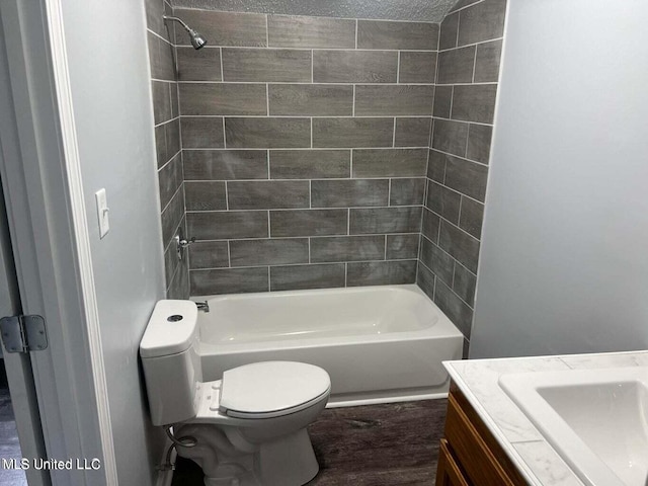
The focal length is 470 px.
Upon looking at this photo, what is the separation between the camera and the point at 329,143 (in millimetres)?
2893

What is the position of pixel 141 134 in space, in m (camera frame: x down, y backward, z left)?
(-0.41, -1.76, 0.68)

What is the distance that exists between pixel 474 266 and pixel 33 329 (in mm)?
2008

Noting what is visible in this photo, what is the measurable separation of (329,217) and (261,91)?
2.85 feet

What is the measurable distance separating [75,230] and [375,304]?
241 cm

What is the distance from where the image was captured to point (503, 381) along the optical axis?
4.17 feet

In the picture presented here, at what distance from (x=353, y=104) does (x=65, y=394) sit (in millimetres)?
2254

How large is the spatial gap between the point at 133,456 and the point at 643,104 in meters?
1.92

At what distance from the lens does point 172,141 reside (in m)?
2.45

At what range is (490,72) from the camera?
7.37ft

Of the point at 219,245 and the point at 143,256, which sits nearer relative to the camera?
the point at 143,256

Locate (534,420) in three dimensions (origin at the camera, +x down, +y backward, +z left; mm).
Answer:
(422, -1122, -499)

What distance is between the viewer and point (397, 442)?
2291 millimetres

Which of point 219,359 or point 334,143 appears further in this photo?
point 334,143

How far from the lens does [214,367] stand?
2.38 metres

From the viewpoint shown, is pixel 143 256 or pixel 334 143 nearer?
pixel 143 256

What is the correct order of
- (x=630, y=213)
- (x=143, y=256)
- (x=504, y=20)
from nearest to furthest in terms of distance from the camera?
(x=630, y=213) < (x=143, y=256) < (x=504, y=20)

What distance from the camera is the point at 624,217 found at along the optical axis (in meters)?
1.49

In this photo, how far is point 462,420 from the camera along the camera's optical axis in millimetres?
1305

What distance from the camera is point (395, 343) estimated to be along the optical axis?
2.52m

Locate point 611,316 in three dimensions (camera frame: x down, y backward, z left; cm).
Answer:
(24, -156, -95)

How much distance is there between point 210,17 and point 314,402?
2.08 m

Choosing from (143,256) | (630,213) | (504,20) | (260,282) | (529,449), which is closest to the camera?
(529,449)
